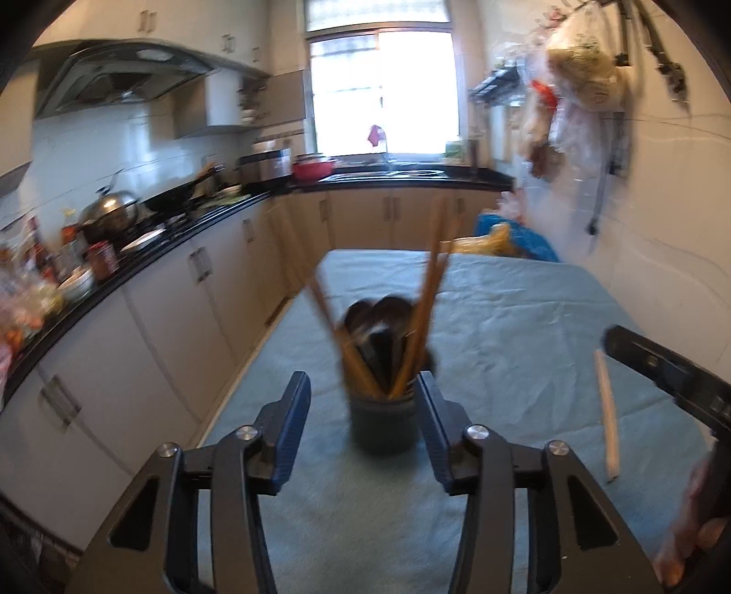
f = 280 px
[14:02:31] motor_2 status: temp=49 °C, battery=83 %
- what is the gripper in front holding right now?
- it doesn't seem to be holding anything, its jaws are open.
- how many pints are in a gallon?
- there are 8 pints in a gallon.
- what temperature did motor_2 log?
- 49 °C
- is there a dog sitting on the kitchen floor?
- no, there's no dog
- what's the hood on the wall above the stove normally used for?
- it's used to suck up smoke and steam while cooking.
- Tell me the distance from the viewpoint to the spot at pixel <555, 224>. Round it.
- Looking through the camera, the spot at pixel <555, 224> is about 36 inches away.
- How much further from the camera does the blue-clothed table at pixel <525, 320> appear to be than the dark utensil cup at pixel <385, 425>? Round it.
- In this image, the blue-clothed table at pixel <525, 320> is behind the dark utensil cup at pixel <385, 425> by roughly 8 inches.
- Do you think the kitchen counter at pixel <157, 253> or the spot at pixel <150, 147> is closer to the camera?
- In the depth comparison of the kitchen counter at pixel <157, 253> and the spot at pixel <150, 147>, the closer one is the kitchen counter at pixel <157, 253>.
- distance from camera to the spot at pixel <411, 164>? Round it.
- In camera coordinates, the spot at pixel <411, 164> has a depth of 72 inches.
